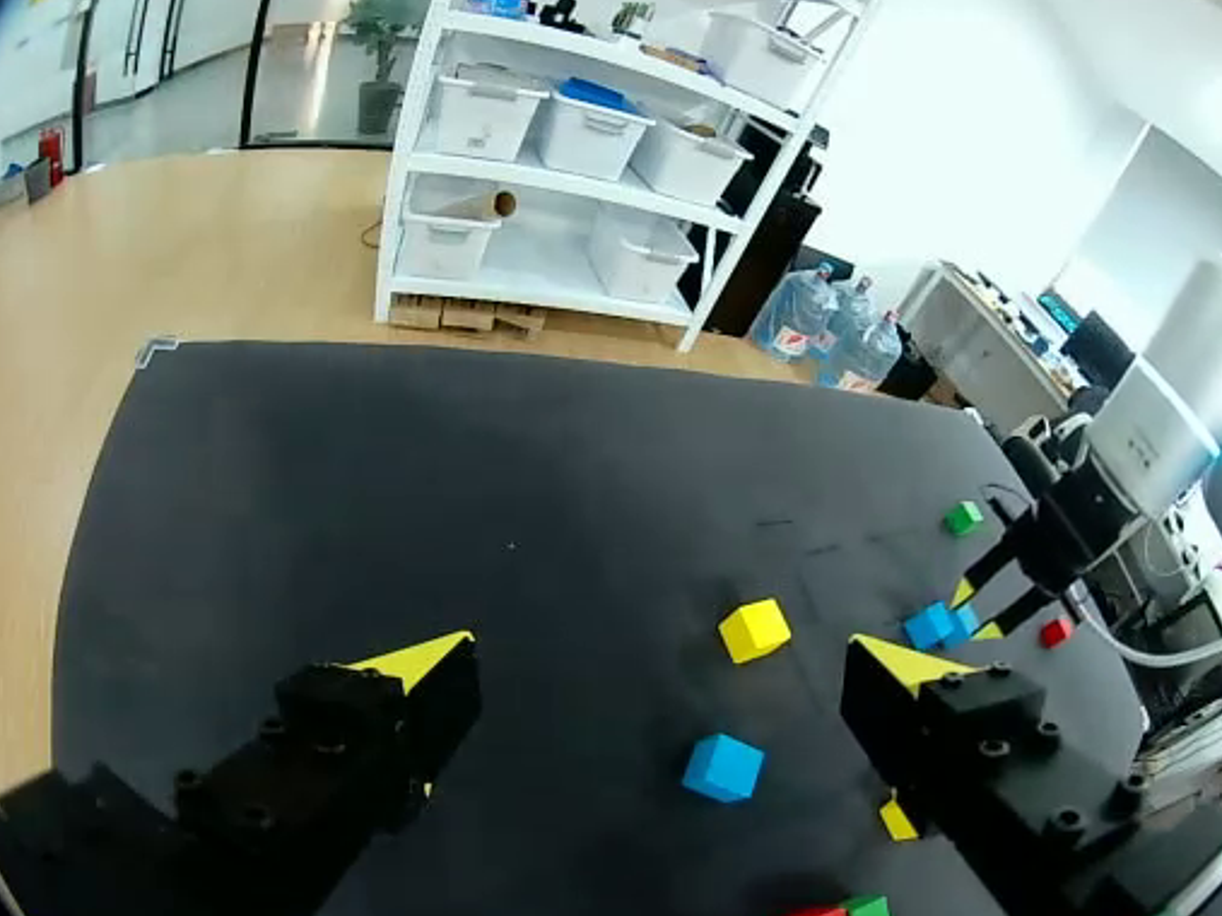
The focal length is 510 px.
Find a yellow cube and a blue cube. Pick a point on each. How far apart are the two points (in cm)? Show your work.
Yellow cube: pixel (758, 627), depth: about 30.2 cm
Blue cube: pixel (724, 765), depth: about 23.2 cm
Difference in the image plane: about 6.2 cm
Depth difference = 30.2 - 23.2 = 7.0 cm
Distance = sqrt(difference in the image plane^2 + depth difference^2) = sqrt(6.2^2 + 7.0^2) = 9.4 cm
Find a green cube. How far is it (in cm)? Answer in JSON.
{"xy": [965, 517], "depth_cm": 51.6}
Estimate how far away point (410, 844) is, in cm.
16.7
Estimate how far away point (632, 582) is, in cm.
32.2
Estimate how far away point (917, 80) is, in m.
1.596
